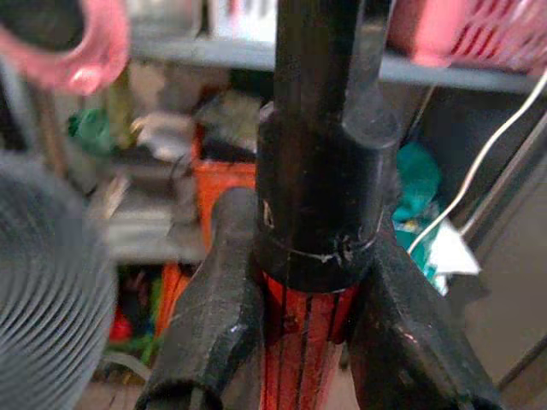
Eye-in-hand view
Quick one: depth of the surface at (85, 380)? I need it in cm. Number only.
29.7

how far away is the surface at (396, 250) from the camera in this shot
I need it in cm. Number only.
6.8

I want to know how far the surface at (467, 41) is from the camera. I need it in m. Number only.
0.463

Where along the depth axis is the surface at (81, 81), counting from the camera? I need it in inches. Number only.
14.4

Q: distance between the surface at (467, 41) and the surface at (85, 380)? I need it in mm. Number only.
580

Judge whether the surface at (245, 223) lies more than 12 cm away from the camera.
No.

